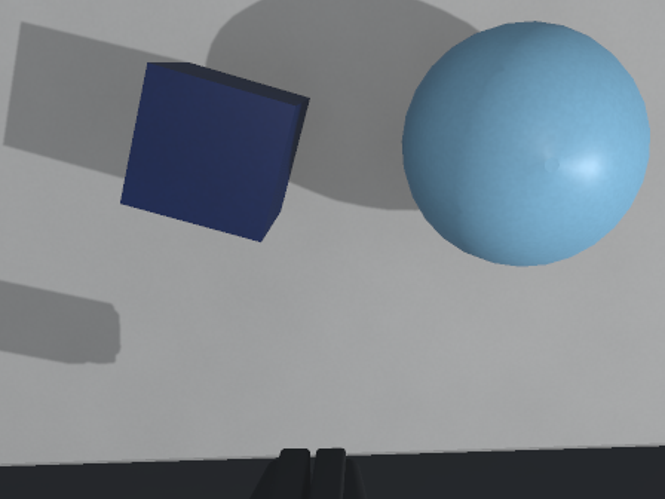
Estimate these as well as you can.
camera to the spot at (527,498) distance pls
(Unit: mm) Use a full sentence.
Relative to the camera, the spot at (527,498) sits at a depth of 623 mm.
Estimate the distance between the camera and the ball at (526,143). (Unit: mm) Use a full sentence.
The distance between the lens and the ball at (526,143) is 96 mm.
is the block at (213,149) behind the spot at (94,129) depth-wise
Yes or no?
no
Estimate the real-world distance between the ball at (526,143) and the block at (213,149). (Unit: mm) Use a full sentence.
The distance from the ball at (526,143) to the block at (213,149) is 53 mm.
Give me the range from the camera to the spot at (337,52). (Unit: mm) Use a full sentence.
Relative to the camera, the spot at (337,52) sits at a depth of 135 mm.
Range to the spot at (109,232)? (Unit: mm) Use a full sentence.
The distance between the camera and the spot at (109,232) comes out to 148 mm.
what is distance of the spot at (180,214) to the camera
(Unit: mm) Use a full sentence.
The estimated depth of the spot at (180,214) from the camera is 120 mm.
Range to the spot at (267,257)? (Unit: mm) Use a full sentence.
The photo places the spot at (267,257) at a depth of 148 mm.
